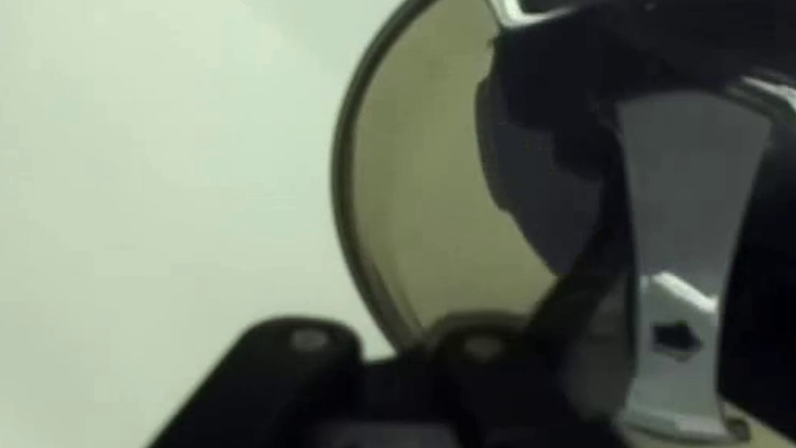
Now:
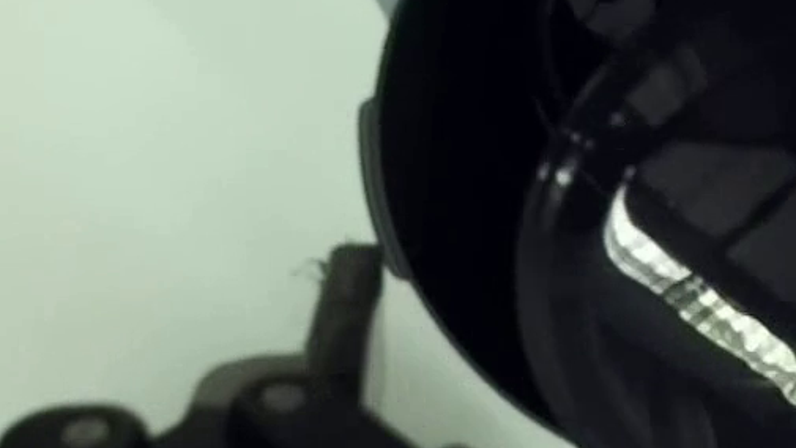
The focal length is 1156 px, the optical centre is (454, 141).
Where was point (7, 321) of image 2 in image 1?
[208, 351]
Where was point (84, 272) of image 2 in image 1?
[273, 303]
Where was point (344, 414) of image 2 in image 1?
on the gripper
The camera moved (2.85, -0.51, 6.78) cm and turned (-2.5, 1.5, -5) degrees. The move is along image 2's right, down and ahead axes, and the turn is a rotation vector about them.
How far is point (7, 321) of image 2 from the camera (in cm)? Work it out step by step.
Match in image 1: (208, 351)
Lens distortion: small
Without the rotation = (208, 351) rotated by (2.5, -1.5, 5) degrees = (163, 277)
Disparity in x = 163 - 7 = 156 px
Pixels from centre = 163 - 454 = -291 px
Depth = (focal length × move right - pixels from centre × move ahead) / disparity = (1156 × 2.85 - (-291) × 6.78) / 156 = (3294.6 - (-1972.98)) / 156 = 5267.58 / 156 = 33.8 cm
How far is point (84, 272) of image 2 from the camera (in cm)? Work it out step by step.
Match in image 1: (273, 303)
Lens distortion: small
Without the rotation = (273, 303) rotated by (2.5, -1.5, 5) degrees = (232, 235)
Disparity in x = 232 - 84 = 148 px
Pixels from centre = 232 - 454 = -222 px
Depth = (focal length × move right - pixels from centre × move ahead) / disparity = (1156 × 2.85 - (-222) × 6.78) / 148 = (3294.6 - (-1505.16)) / 148 = 4799.76 / 148 = 32.4 cm
